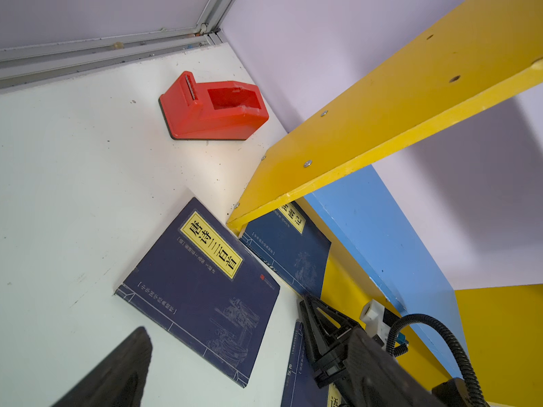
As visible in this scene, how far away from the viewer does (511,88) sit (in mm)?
155

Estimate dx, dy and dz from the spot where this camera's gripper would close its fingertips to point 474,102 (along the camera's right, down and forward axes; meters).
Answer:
(0.141, -0.114, 0.071)

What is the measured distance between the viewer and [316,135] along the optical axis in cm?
32.7

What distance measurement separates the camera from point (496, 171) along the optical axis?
49.1 centimetres

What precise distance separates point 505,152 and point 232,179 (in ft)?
1.67

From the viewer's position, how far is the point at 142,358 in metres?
0.08

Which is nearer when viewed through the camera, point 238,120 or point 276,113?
point 238,120

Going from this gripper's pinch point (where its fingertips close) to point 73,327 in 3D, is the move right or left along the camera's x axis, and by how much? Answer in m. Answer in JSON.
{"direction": "left", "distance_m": 0.165}

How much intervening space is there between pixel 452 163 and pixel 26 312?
68.3cm

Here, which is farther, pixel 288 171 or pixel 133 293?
pixel 288 171

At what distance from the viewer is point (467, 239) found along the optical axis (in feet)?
1.92

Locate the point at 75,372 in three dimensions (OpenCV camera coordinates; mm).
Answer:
(-166, 134, 173)

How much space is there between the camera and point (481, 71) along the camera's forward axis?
0.579ft

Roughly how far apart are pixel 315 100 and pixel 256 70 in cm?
15.2

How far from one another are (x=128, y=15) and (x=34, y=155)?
269 millimetres

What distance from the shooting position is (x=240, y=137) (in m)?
0.41

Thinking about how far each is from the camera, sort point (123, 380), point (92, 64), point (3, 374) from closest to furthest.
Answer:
point (123, 380), point (3, 374), point (92, 64)

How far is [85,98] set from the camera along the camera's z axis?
0.25m

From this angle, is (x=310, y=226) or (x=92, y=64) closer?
(x=92, y=64)

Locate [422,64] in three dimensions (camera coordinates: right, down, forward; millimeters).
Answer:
(148, -129, 245)

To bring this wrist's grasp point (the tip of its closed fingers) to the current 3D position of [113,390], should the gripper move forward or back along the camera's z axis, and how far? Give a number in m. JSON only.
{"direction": "back", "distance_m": 0.031}

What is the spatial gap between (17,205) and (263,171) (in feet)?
0.97

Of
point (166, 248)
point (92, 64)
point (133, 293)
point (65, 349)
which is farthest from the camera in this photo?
point (92, 64)

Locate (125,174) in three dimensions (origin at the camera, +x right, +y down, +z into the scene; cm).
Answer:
(-17.5, -3.2, 25.6)

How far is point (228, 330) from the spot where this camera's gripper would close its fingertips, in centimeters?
21.8

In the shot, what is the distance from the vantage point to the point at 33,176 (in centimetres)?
19.3

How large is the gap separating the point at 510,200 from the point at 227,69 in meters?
0.63
